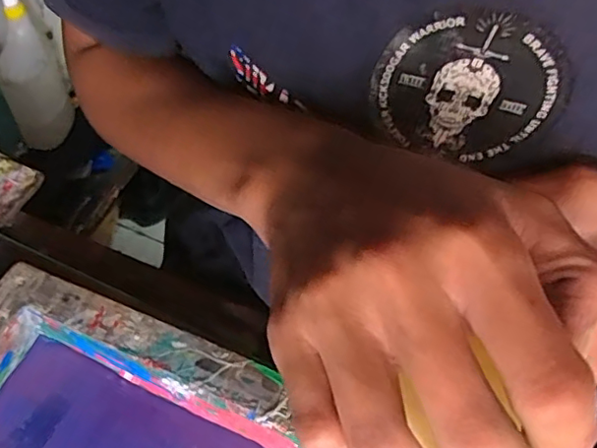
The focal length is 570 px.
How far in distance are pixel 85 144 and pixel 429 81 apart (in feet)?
3.27

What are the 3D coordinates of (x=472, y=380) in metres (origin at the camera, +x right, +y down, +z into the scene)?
(0.042, 0.040, 0.151)

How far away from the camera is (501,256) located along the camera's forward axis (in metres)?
0.16

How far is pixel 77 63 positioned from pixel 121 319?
0.554 ft

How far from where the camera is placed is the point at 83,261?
1.459ft

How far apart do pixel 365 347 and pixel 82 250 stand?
35.0cm

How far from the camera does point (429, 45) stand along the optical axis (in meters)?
0.23

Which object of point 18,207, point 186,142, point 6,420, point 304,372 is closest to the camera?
point 304,372

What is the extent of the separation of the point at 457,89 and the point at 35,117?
2.485ft

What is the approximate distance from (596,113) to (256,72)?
138 mm

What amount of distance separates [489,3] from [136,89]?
19.3 cm

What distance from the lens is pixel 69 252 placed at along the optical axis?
444 millimetres

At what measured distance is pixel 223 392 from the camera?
0.33 metres

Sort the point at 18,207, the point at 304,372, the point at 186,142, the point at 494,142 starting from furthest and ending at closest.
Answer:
the point at 18,207
the point at 186,142
the point at 494,142
the point at 304,372

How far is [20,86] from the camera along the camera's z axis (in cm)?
79.3

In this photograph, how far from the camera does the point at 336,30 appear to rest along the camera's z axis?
0.23 metres

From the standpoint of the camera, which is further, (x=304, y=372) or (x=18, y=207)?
(x=18, y=207)

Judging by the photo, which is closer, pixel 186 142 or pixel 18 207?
pixel 186 142

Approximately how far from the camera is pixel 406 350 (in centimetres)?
15.9

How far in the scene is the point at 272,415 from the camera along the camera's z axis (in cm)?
32.1

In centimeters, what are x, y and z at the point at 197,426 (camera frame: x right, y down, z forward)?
(-6.6, 13.0, 34.9)

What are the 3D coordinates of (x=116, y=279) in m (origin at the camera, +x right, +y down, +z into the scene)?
(-0.149, 0.045, 0.443)

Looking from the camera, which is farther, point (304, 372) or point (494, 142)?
point (494, 142)
